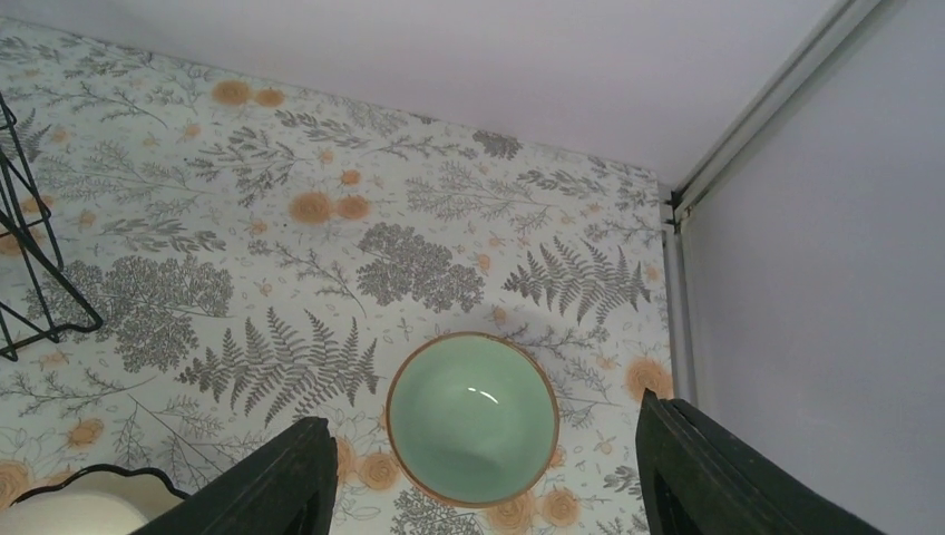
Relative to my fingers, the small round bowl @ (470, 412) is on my left.
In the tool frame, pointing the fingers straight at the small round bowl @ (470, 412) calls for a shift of 0.011 metres left and 0.187 metres down.
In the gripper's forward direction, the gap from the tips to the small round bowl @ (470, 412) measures 0.217 metres.
